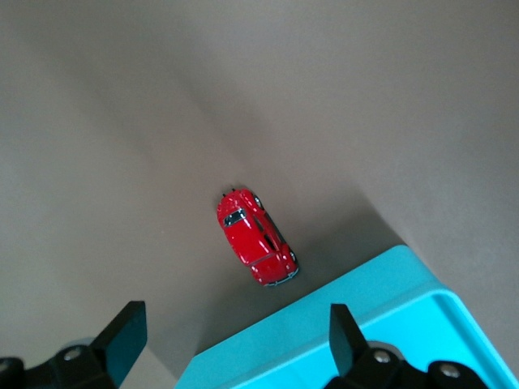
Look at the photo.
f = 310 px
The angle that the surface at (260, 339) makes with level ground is 87°.
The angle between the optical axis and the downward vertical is 18°.
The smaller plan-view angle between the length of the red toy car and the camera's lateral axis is 57°.
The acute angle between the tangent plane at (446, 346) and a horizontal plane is 2°.
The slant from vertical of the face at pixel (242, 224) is 85°.
